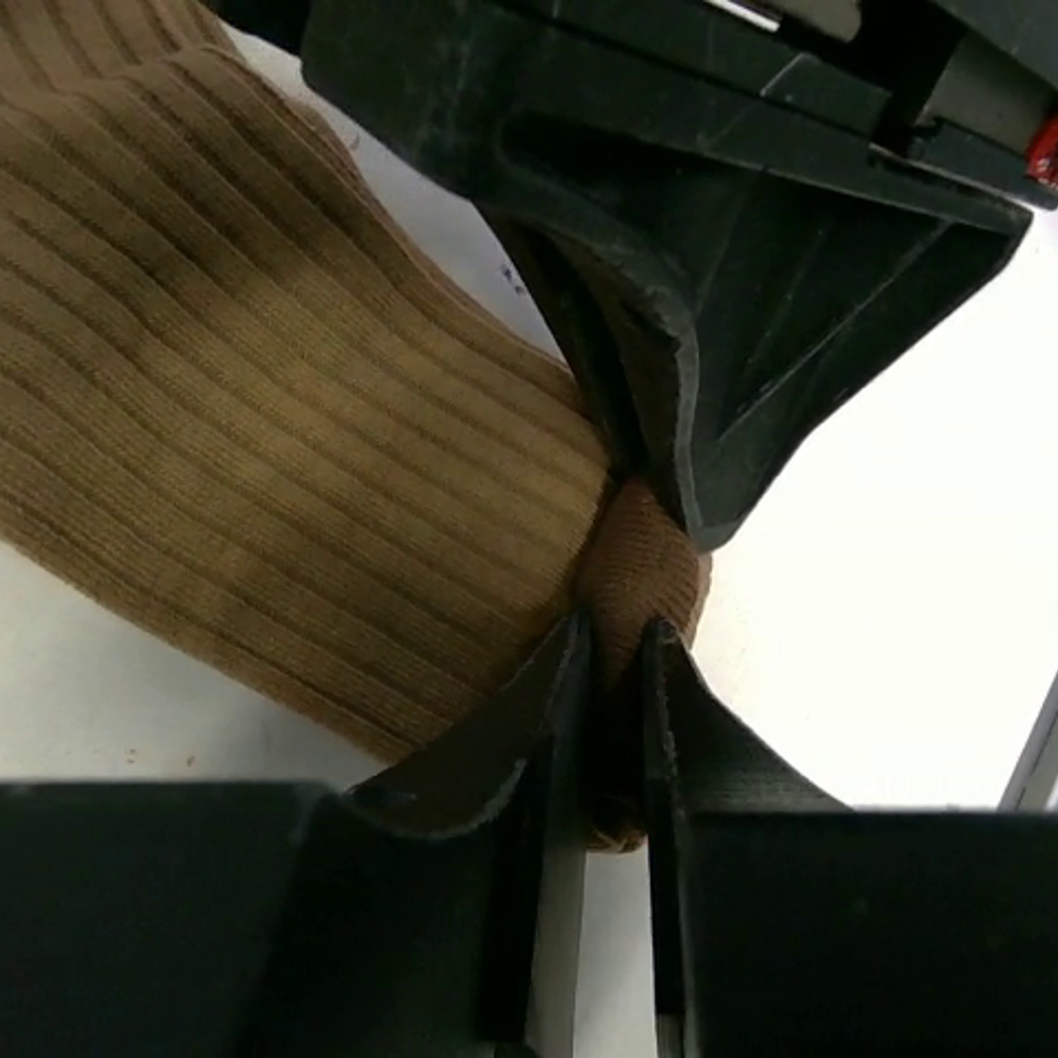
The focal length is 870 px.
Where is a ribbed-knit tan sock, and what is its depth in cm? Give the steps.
Position in the image: (234, 413)
Endpoints: (26, 550), (371, 199)
Apparent size = sqrt((371 - 26)**2 + (550 - 199)**2) = 492 px
True size ~ 7.3 cm
Depth = focal length * true size / apparent size = 870 * 7.3 / 492 = 12.9 cm
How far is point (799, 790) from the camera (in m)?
0.080
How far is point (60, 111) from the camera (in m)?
0.117
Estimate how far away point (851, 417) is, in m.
0.222
